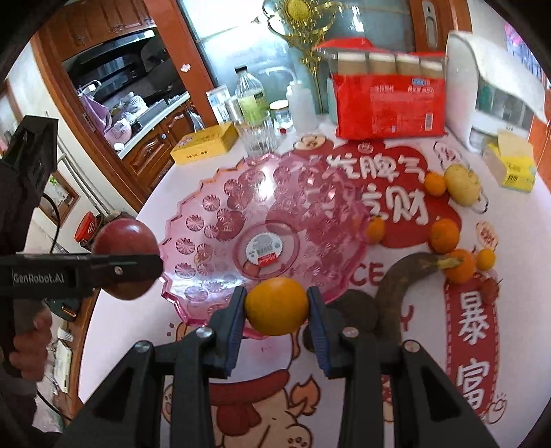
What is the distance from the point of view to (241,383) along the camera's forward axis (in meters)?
0.20

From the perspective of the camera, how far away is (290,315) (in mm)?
98

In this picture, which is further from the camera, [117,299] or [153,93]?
[153,93]

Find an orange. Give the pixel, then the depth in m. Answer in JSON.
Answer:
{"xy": [277, 307], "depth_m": 0.098}

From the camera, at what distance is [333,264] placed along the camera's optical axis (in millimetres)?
213

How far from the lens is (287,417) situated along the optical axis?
16.8 cm

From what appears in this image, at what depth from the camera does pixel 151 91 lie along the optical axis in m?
1.50

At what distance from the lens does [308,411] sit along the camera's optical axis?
167 millimetres

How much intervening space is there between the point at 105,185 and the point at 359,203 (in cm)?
140.0

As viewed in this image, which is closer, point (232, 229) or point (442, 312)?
point (442, 312)

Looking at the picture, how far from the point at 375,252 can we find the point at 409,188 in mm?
144

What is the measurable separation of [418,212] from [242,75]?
0.49m

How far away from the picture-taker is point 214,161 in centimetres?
49.9

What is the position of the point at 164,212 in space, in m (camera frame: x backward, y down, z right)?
(-0.433, -0.057, -0.258)

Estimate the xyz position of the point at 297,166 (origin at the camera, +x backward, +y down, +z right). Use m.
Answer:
(-0.306, -0.107, 0.031)

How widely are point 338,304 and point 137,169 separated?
1.42 metres

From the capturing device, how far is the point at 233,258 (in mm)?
305

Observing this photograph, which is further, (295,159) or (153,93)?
(153,93)
